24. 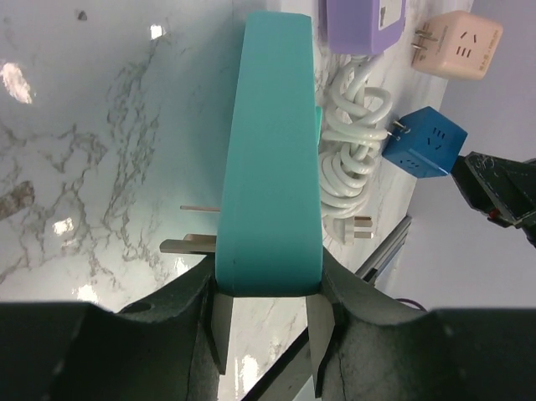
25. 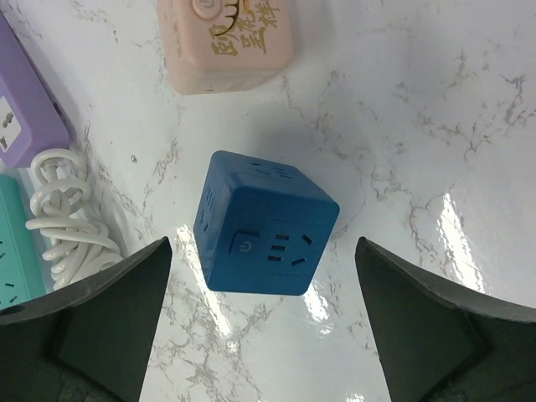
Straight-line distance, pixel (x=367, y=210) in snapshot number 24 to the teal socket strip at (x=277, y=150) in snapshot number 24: 369 mm.
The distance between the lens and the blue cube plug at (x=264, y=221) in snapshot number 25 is 156 mm.
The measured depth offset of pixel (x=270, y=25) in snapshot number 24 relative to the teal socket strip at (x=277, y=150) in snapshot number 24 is 28 mm.
